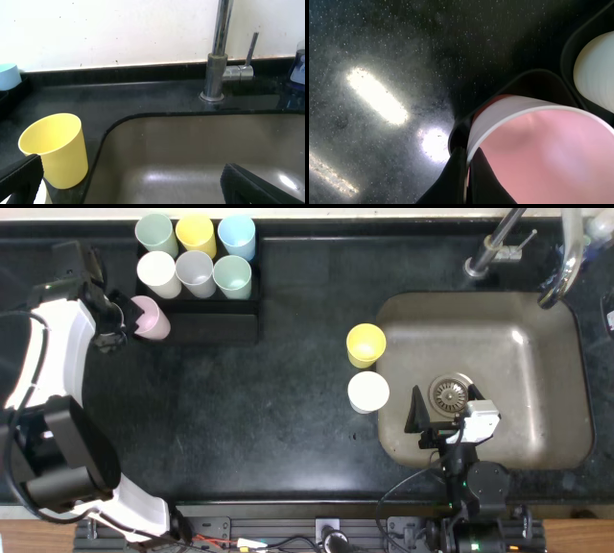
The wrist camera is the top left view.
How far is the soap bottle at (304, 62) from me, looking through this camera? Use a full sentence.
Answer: The range from the camera to the soap bottle at (304, 62) is 36 cm.
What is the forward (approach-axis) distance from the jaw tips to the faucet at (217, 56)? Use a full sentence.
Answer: For the fingertips to be even with the faucet at (217, 56), the arm must advance 28 cm.
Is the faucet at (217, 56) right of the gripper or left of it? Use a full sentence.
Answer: Horizontally, the faucet at (217, 56) is offset from the gripper to the right.
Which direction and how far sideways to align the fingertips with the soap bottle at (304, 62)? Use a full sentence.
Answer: The arm's lateral step to align the jaws with the soap bottle at (304, 62) is 32 cm right.
